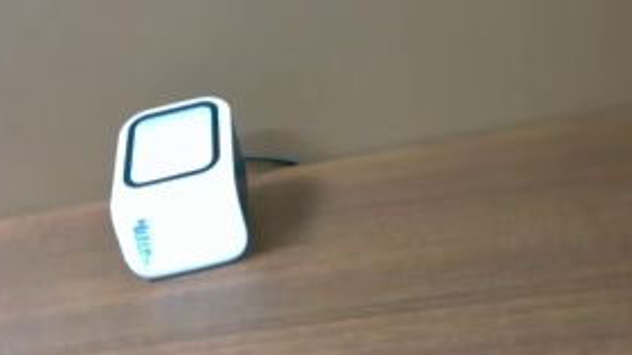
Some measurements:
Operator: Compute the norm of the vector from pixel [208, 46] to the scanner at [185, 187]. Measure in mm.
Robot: ~155 millimeters.
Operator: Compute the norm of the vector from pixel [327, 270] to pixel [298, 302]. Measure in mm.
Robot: ~35 millimeters.
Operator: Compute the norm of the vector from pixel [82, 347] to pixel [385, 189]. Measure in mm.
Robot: ~243 millimeters.
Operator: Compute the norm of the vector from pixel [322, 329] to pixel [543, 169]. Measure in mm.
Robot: ~218 millimeters.
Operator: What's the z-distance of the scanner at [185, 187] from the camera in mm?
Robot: ~510 millimeters.
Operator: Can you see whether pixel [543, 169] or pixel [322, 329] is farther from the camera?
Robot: Pixel [543, 169].
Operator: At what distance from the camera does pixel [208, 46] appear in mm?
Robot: ~612 millimeters.
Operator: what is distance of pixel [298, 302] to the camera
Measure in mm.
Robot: ~460 millimeters.
